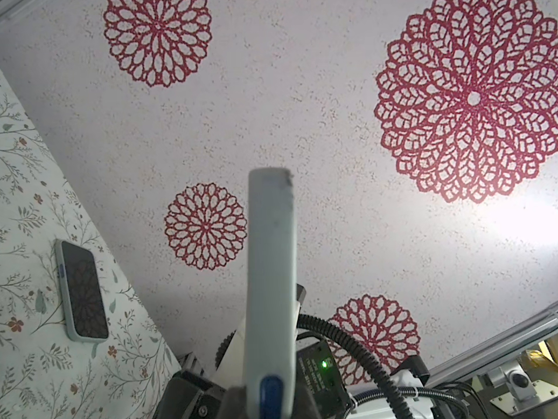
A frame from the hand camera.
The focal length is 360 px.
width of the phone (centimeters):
6.1
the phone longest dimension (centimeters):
14.3
